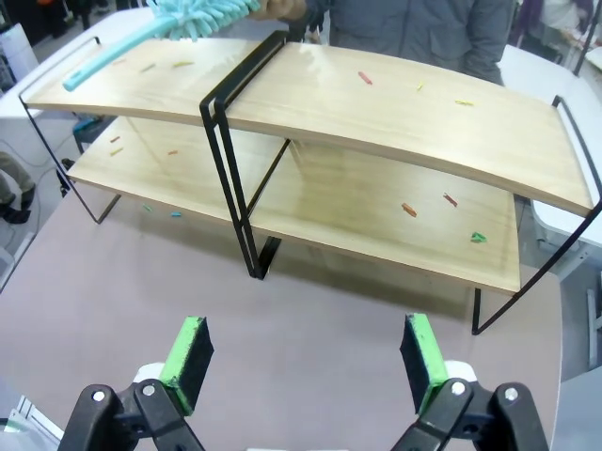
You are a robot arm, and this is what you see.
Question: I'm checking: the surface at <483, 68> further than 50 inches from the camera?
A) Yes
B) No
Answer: B

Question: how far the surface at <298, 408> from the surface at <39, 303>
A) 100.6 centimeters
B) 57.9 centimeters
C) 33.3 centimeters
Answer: B

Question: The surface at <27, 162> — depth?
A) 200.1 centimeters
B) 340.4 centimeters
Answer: A

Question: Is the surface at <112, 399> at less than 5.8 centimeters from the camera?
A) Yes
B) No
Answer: B

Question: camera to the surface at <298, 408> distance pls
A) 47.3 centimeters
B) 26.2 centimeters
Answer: A

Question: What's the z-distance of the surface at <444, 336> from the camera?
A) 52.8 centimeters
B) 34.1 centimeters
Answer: A

